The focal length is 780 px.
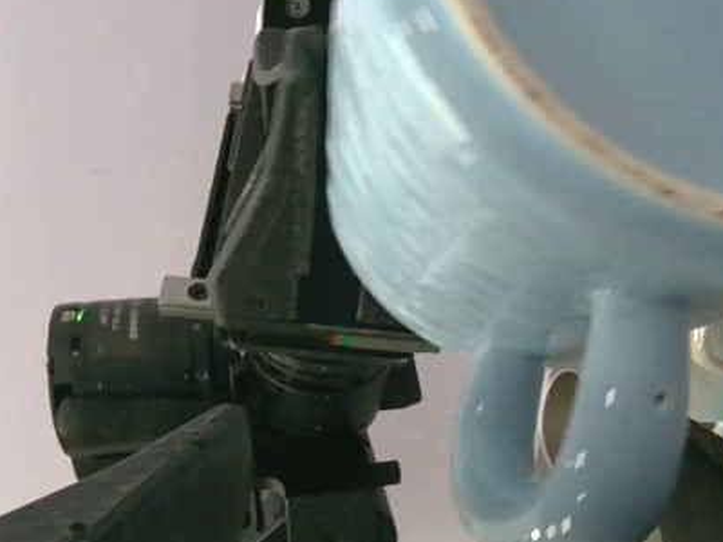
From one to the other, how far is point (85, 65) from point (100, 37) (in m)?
0.027

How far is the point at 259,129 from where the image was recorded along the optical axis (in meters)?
0.230

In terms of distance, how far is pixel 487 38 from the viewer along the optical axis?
3.58 inches

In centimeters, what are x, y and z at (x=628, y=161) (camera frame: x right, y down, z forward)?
(3.1, -1.3, 8.9)

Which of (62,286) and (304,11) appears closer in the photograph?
(304,11)

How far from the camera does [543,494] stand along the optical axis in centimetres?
10.9

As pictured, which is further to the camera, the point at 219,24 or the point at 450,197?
the point at 219,24

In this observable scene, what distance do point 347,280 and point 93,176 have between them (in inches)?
21.70

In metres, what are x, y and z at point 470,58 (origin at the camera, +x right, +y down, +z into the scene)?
(0.013, -0.024, 0.092)

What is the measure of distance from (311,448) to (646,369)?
22.3 centimetres

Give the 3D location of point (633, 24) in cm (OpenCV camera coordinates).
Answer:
(3.4, -3.1, 9.6)

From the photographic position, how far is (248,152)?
0.226 metres

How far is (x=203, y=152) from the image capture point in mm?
720

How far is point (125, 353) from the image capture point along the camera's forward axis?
28.2cm

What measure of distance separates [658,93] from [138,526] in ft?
0.273

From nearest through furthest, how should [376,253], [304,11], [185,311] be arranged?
[376,253], [185,311], [304,11]

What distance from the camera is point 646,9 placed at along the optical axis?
9.7 centimetres

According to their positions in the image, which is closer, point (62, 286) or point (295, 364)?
point (295, 364)

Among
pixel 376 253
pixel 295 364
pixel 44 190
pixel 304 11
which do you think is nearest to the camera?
pixel 376 253

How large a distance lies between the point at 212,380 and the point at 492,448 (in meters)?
0.164

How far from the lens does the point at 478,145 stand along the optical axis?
0.309 feet

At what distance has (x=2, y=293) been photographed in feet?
2.269

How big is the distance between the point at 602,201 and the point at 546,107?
0.013m
